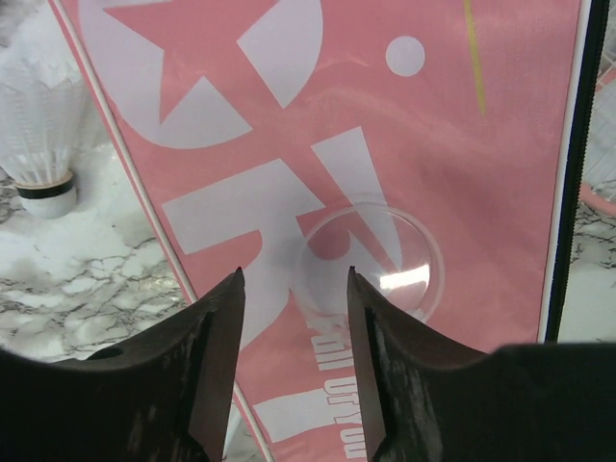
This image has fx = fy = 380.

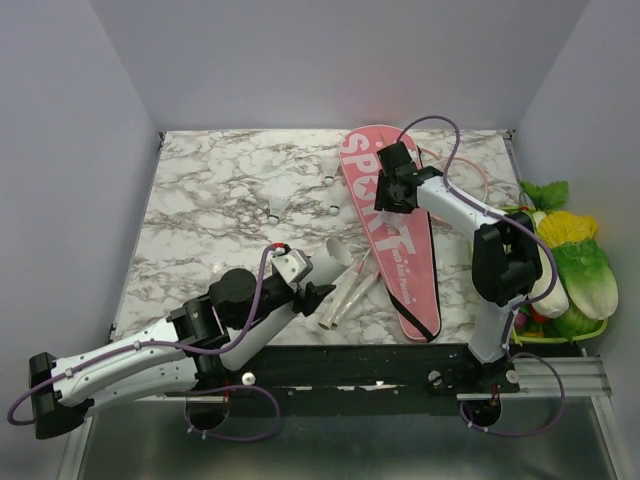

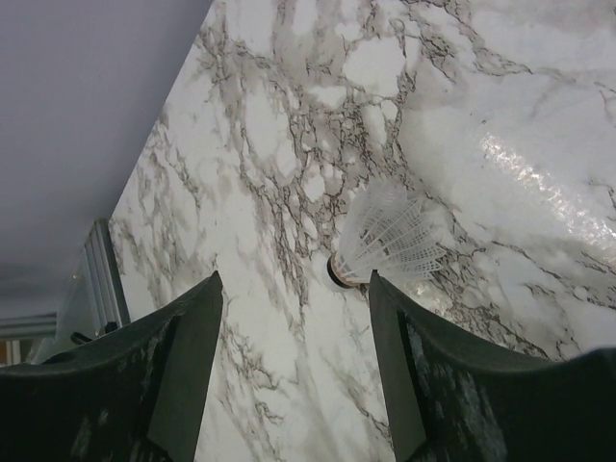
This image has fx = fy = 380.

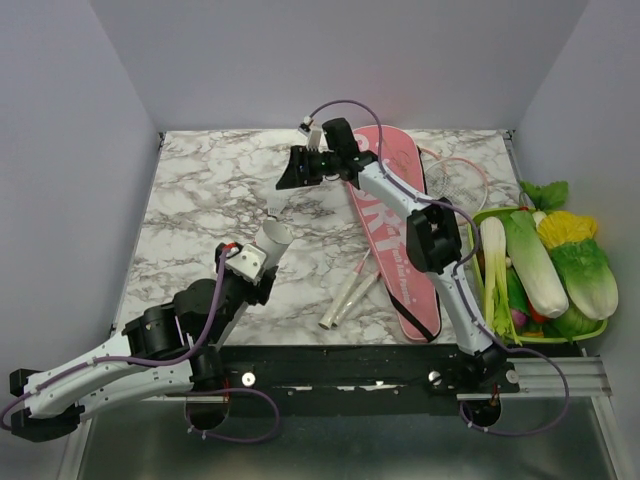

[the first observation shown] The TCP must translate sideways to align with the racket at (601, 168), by 0.157 meters to the right.
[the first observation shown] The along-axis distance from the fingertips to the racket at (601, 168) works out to 0.068 meters.
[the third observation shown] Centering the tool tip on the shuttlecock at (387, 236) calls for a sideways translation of 0.057 meters to the right.
